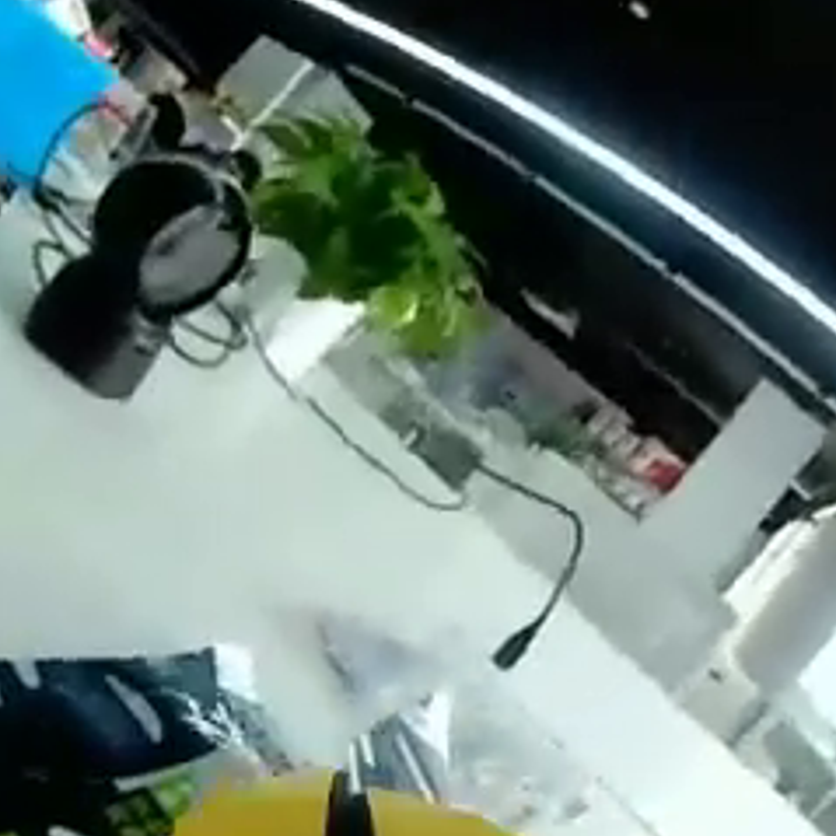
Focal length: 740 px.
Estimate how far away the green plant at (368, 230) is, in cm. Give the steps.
Physical span ≈ 19.2 cm
Endpoints: (303, 280), (431, 183)
Span in pixels = √((431 − 303)² + (280 − 183)²) = 161 px
Distance = focal length × physical span / span in pixels = 740 × 19.2 / 161 = 88.2 cm
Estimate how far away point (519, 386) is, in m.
5.901
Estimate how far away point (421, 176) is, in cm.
86.7
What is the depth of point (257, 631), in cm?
30.5
